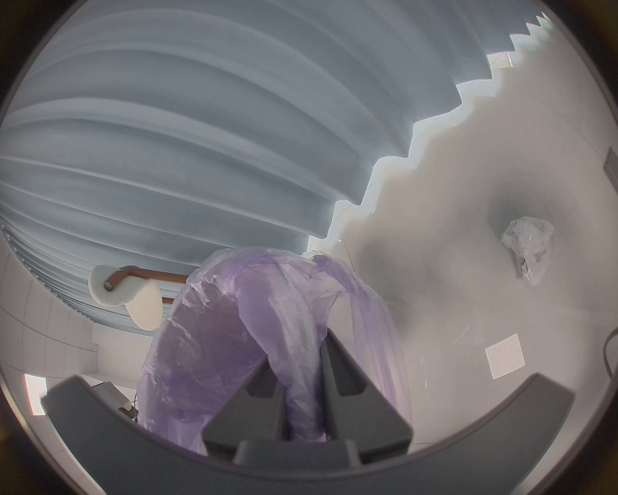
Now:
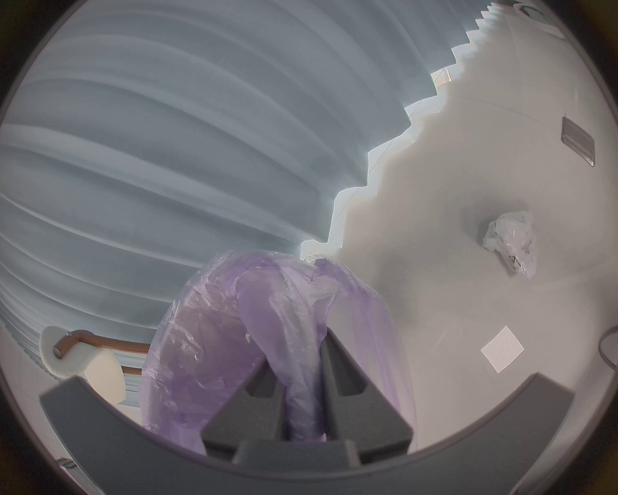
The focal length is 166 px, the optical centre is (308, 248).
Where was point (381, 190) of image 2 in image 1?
[421, 164]
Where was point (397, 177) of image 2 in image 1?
[438, 154]
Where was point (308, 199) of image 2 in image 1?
[349, 162]
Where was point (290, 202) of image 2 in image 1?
[331, 164]
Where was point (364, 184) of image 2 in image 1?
[405, 155]
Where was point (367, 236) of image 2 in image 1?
[399, 206]
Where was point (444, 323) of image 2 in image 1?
[448, 301]
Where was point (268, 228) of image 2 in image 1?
[308, 185]
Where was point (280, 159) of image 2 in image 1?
[325, 122]
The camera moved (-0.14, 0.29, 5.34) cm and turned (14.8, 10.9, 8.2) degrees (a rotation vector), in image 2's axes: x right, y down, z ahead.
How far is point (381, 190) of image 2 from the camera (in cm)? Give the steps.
Match in image 1: (421, 164)
Lens distortion: too large to triangulate
Estimated depth ~ 45.2 cm
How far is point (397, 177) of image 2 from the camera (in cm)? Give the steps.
Match in image 1: (438, 154)
Lens distortion: too large to triangulate
Estimated depth ~ 41.7 cm
